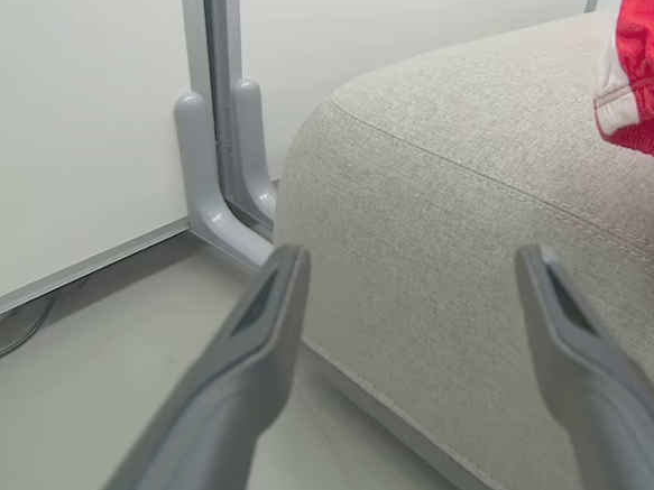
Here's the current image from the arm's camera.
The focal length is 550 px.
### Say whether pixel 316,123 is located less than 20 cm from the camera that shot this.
Nope.

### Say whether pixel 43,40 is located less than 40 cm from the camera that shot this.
Nope.

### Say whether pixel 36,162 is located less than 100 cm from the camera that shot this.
Yep.

